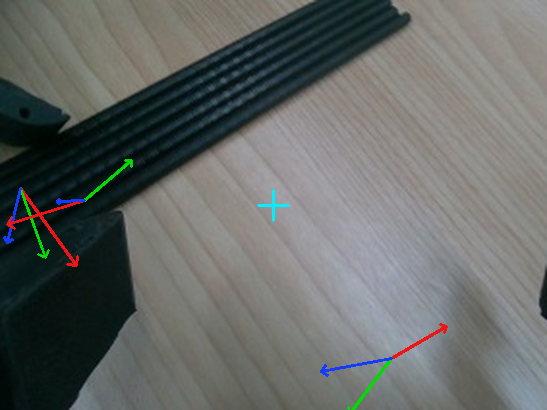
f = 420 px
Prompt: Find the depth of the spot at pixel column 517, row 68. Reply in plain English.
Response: It's about 14.1 centimeters away.

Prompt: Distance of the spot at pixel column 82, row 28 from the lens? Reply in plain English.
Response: Around 16.1 centimeters.

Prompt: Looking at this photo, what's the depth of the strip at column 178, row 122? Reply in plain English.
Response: About 13.7 centimeters.

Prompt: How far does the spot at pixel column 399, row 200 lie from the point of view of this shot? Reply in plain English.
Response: Maybe 12.6 centimeters.

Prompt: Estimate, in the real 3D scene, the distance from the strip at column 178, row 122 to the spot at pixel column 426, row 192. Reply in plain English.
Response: The distance is about 8.1 centimeters.

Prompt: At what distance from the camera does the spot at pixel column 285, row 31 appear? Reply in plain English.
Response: About 14.9 centimeters.

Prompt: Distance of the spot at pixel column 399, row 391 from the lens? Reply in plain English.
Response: It's 10.6 centimeters away.

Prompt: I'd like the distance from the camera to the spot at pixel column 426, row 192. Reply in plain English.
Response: Roughly 12.6 centimeters.

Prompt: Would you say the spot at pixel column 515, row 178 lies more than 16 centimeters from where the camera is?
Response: no

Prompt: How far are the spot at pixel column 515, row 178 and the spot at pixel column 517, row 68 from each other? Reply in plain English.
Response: The distance is about 4.4 centimeters.

